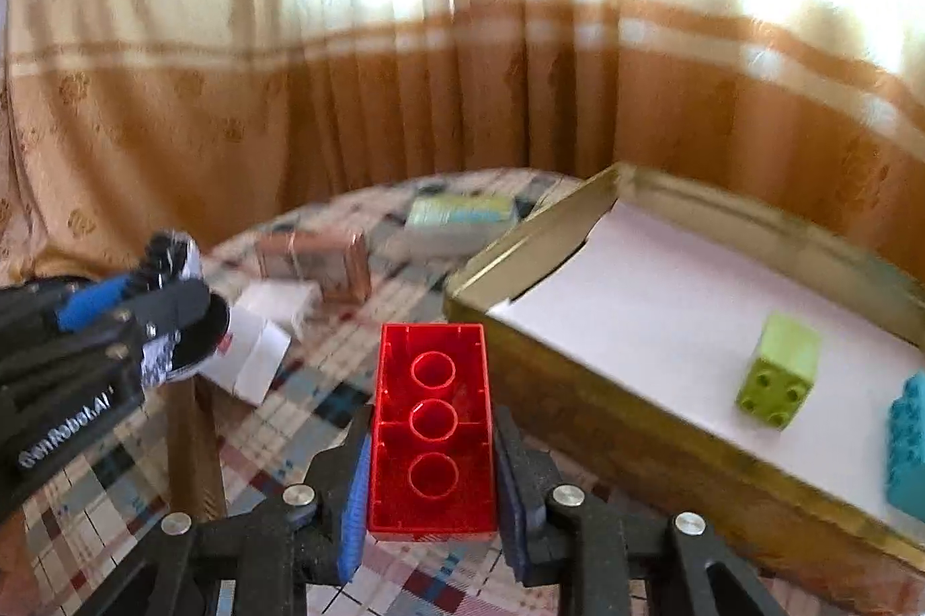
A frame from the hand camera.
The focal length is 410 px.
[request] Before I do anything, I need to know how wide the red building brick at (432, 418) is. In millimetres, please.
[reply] Somewhere near 32 millimetres.
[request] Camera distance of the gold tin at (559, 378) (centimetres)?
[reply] I'd estimate 13.5 centimetres.
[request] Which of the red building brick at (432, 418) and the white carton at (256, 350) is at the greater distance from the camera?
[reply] The white carton is more distant.
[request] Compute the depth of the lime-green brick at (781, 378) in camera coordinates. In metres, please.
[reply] About 0.124 metres.
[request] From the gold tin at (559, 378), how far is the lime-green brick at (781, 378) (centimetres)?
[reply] That's roughly 10.3 centimetres.
